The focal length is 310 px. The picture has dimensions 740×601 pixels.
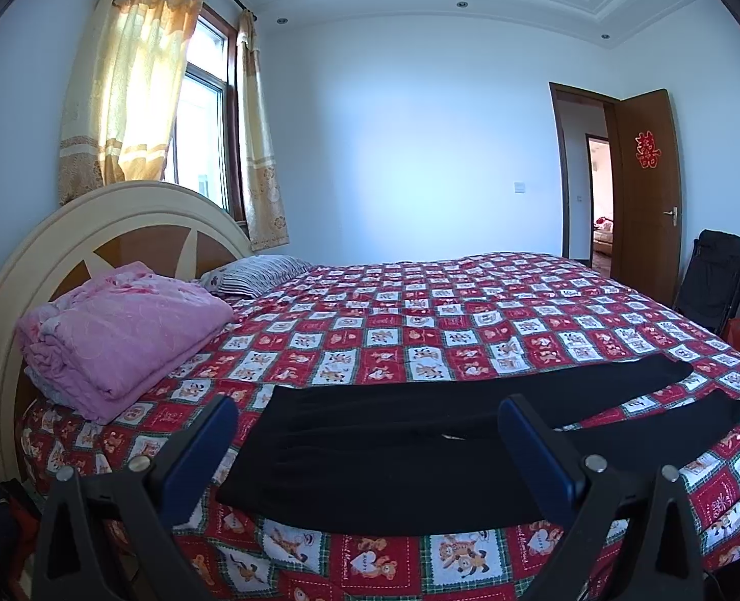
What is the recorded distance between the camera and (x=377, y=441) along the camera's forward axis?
39.1 centimetres

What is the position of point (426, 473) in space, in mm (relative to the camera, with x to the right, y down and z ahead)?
(69, 210, 334)

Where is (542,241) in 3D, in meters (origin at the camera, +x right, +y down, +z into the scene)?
(1.487, -0.512, 2.377)

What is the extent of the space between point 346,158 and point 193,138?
122.0cm

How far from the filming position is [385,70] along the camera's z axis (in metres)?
2.04

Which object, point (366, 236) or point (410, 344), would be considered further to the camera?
point (366, 236)

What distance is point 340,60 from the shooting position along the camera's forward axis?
202.1cm

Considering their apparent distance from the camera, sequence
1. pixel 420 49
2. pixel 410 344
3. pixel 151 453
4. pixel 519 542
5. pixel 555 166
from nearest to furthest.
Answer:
1. pixel 519 542
2. pixel 151 453
3. pixel 410 344
4. pixel 420 49
5. pixel 555 166

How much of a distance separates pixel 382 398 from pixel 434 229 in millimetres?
2120

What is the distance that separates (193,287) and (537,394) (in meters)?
0.94

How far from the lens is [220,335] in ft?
2.71

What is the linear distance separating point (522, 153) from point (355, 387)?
8.225 feet

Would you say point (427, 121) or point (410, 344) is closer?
point (410, 344)

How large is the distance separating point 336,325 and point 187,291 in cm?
45.1

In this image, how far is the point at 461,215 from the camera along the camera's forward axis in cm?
238.2

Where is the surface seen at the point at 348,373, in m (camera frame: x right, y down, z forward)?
(-0.043, 0.145, 0.611)

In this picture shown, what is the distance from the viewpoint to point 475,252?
2450 mm

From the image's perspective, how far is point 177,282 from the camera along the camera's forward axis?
81.5cm

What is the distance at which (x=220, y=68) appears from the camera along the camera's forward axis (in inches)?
58.71

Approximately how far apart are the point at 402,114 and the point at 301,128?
2.689 feet

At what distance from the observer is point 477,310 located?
2.937ft

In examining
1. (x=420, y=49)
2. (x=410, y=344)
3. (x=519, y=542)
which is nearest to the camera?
(x=519, y=542)

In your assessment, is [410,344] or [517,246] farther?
[517,246]
